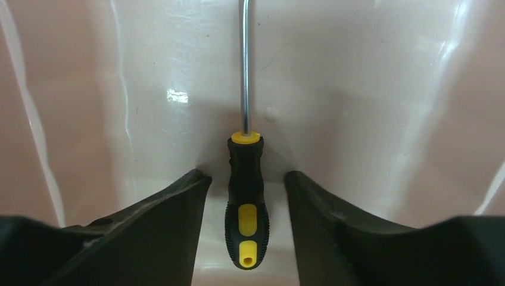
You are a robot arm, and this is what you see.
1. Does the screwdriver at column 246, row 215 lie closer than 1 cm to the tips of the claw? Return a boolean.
false
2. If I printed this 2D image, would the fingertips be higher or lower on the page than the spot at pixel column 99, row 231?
higher
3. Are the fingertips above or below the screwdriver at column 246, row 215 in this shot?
above
